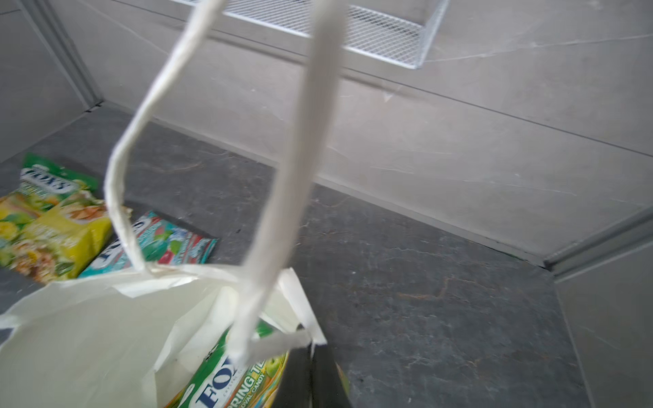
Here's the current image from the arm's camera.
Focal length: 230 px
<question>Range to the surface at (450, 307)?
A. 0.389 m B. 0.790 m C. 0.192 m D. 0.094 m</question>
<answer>A</answer>
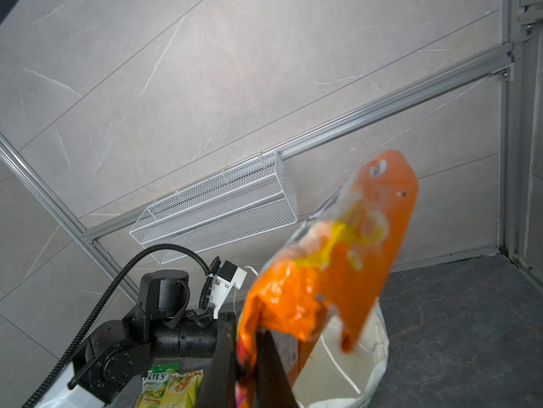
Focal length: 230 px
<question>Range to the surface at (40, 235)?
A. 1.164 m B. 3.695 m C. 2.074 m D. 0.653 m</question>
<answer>D</answer>
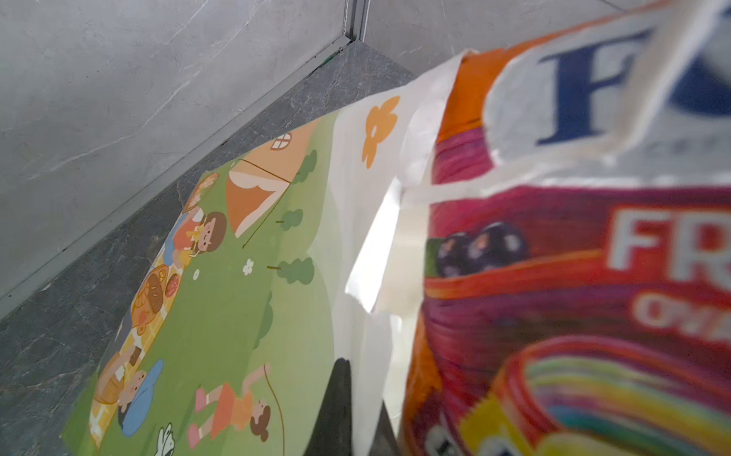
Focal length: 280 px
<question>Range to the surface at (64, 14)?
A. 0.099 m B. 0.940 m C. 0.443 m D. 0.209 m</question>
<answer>D</answer>
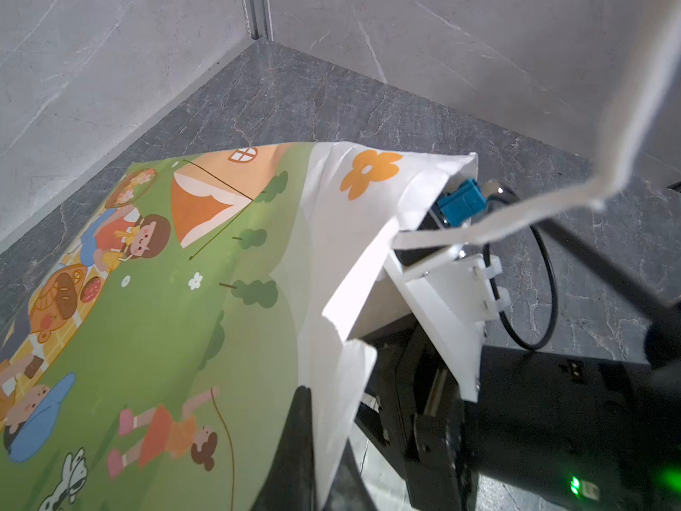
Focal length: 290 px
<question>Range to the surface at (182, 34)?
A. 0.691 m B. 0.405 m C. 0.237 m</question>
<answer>B</answer>
